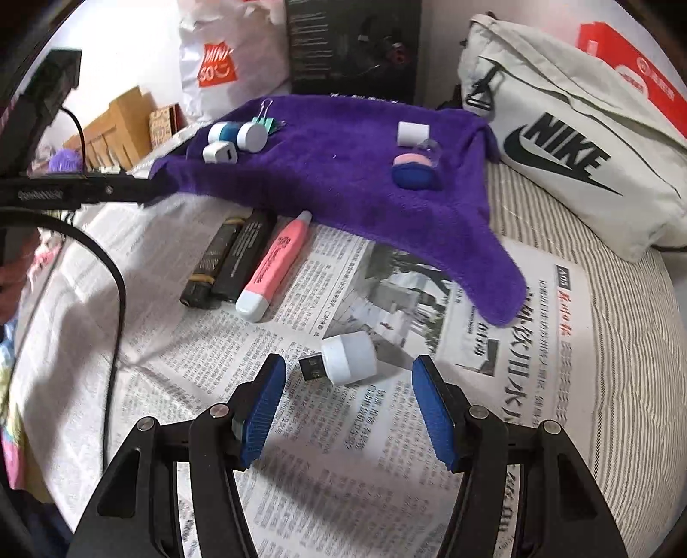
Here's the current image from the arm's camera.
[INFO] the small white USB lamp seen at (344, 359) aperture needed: 0.022 metres.
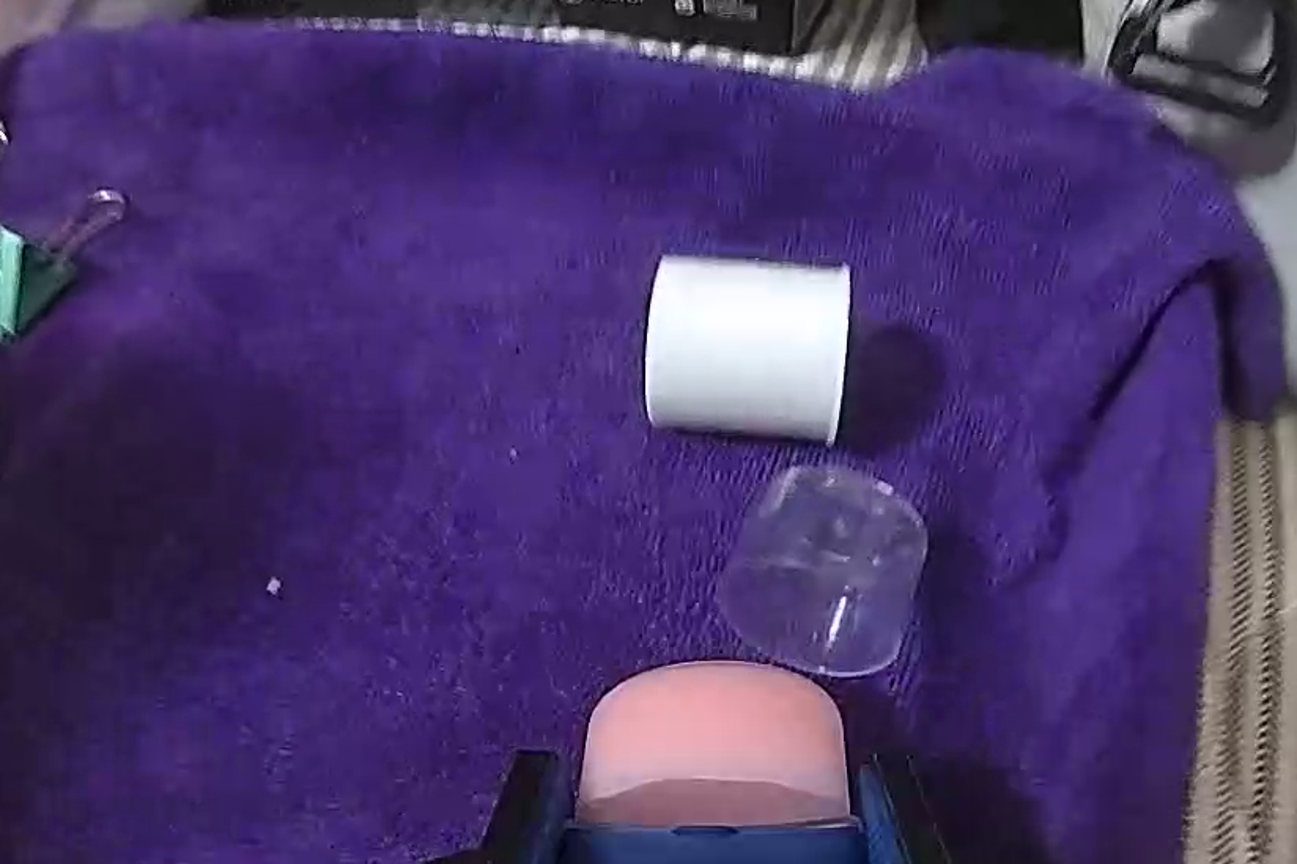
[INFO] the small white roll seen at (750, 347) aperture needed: 0.032 metres.
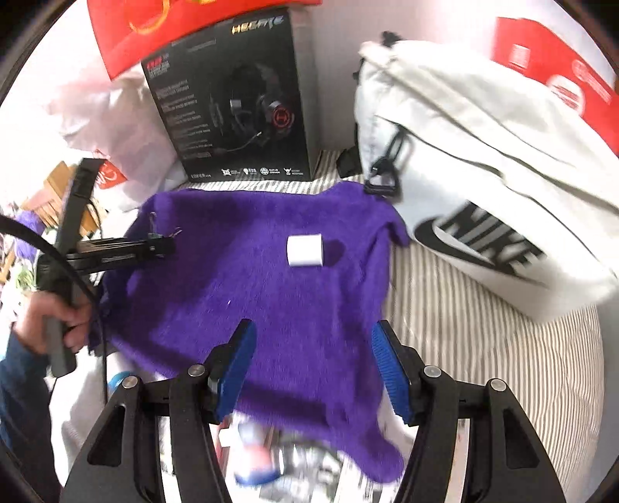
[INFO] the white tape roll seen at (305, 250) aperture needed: 0.035 metres.
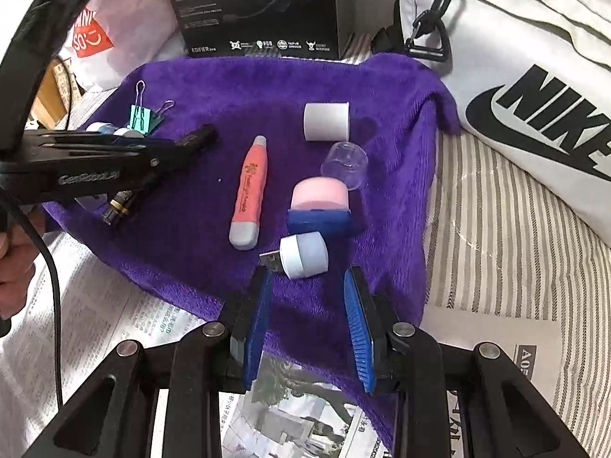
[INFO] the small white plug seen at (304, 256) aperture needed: 0.022 metres.
